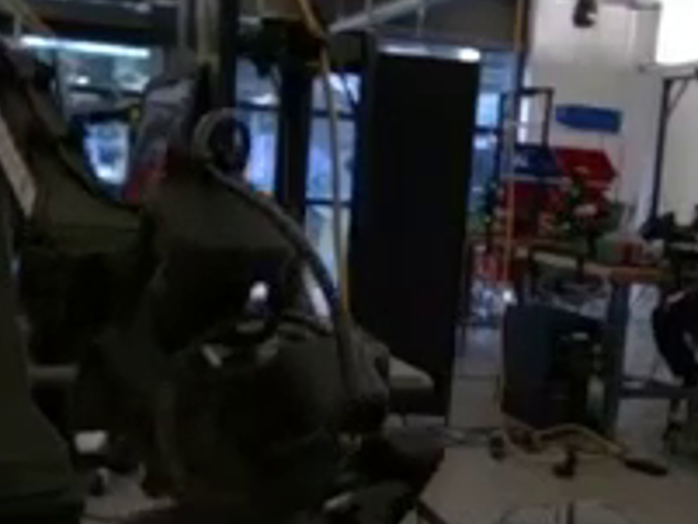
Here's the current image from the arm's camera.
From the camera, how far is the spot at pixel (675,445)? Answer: 15 ft
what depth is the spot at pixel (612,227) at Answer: 18 ft
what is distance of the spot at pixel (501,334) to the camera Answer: 17 ft
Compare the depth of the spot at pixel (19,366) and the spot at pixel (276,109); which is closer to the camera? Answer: the spot at pixel (19,366)
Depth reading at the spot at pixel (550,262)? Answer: 17 ft
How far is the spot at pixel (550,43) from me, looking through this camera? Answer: 19 ft
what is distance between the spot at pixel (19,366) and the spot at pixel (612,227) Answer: 16 ft
